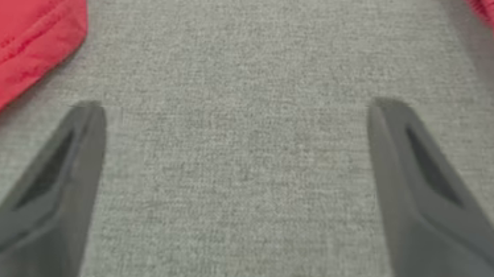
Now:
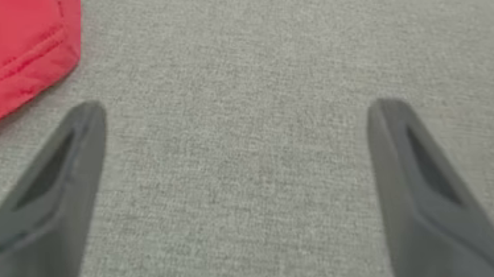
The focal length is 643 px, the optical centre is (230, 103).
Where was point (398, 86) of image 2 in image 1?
[441, 28]
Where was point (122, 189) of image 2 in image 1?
[143, 173]
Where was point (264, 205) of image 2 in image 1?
[304, 176]
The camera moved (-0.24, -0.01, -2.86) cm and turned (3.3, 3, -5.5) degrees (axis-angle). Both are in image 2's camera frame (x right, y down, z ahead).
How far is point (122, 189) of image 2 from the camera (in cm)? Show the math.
Same point in image 1: (143, 173)
Lens distortion: small
Corrected for the turn = (143, 173) rotated by (-3.3, -3, 5.5) degrees = (99, 201)
Shift in x = 99 - 122 = -23 px
Pixels from centre = 99 - 230 = -131 px
Depth = (focal length × move right - pixels from centre × move ahead) / shift = (643 × (-0.24) - (-131) × (-2.86)) / (-23) = (-154.32 - 374.66) / (-23) = -528.98 / (-23) = 23.0 cm
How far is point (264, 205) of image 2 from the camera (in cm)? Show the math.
Same point in image 1: (304, 176)
Lens distortion: small
Corrected for the turn = (304, 176) rotated by (-3.3, -3, 5.5) degrees = (261, 219)
Shift in y = 219 - 205 = 14 px
Pixels from centre = 219 - 103 = 116 px
Depth = (focal length × move down - pixels from centre × move ahead) / shift = (643 × (-0.01) - 116 × (-2.86)) / 14 = (-6.43 - (-331.76)) / 14 = 325.33 / 14 = 23.2 cm
